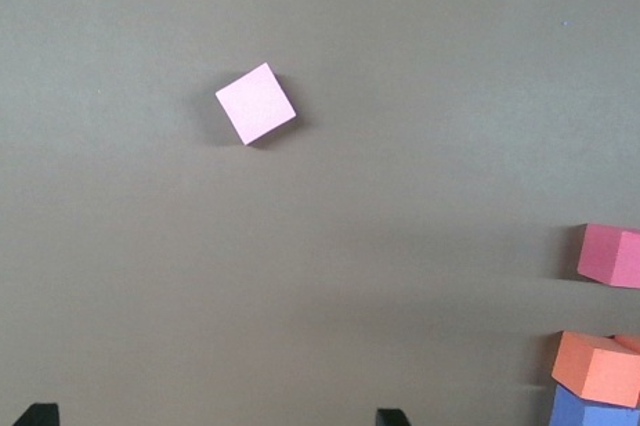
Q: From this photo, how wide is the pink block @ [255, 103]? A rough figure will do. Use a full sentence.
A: A gripper closing on the pink block @ [255, 103] needs an opening of about 6 cm.
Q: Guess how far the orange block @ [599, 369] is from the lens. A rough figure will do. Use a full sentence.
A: Measured from the camera, the orange block @ [599, 369] is 58 cm away.
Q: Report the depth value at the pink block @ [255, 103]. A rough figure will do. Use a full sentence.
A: In this image, the depth of the pink block @ [255, 103] is roughly 54 cm.
